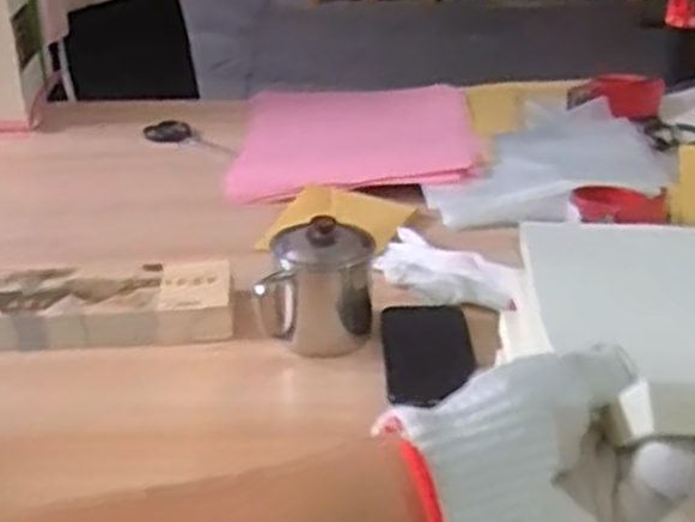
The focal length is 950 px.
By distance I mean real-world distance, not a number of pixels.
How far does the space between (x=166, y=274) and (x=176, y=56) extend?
0.938m

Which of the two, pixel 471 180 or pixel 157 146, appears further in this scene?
pixel 157 146

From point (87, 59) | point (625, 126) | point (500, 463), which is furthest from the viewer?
point (87, 59)

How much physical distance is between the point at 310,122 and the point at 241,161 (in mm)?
149

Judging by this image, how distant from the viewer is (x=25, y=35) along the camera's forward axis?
1377mm

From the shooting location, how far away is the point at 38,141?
4.297 ft

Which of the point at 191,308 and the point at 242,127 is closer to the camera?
the point at 191,308

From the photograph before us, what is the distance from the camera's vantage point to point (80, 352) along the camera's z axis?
83.7cm

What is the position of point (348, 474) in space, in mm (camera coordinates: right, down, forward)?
(0, 69, 309)

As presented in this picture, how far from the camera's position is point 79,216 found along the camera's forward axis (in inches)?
43.31

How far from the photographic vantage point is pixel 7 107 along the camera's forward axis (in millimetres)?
1338

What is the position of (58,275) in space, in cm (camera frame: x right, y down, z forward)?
(-27.5, 1.4, 90.3)

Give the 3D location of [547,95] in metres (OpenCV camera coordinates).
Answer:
(0.311, -0.258, 1.475)

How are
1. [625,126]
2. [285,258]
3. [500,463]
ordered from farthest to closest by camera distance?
[625,126]
[285,258]
[500,463]

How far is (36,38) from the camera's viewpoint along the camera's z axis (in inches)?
56.00

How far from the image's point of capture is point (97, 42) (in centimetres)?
165.6

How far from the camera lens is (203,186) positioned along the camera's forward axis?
1.173m

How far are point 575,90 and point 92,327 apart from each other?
76.5 cm

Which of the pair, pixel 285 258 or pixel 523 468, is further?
pixel 285 258

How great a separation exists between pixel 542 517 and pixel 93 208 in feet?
2.938

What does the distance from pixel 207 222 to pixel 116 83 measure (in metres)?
0.699

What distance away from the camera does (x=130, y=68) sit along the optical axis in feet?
5.547

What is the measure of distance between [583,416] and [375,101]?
1.136 metres
